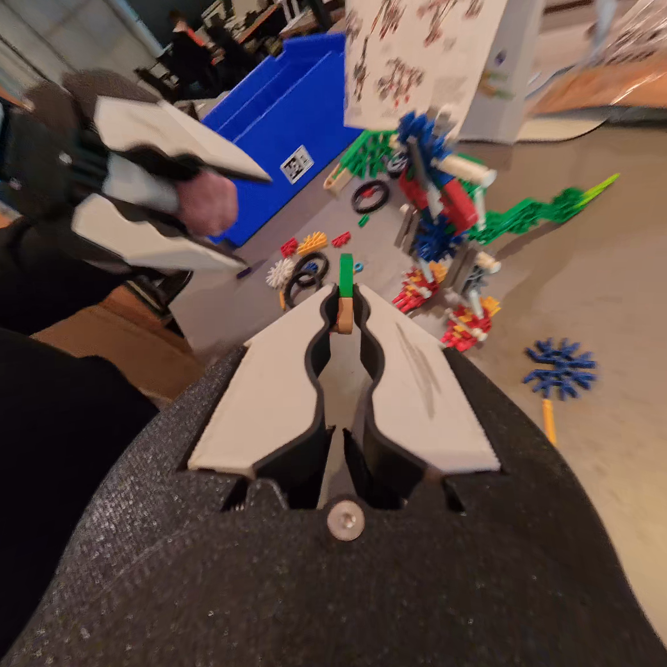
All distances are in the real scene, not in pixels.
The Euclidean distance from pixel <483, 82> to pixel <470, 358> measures 22.0cm.
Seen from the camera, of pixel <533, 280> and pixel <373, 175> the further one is pixel <533, 280>.
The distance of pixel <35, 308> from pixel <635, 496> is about 48.4cm.
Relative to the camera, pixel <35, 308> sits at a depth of 32.7cm.
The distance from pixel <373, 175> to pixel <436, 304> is 11.5cm.
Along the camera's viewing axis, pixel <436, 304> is 24.6cm out.
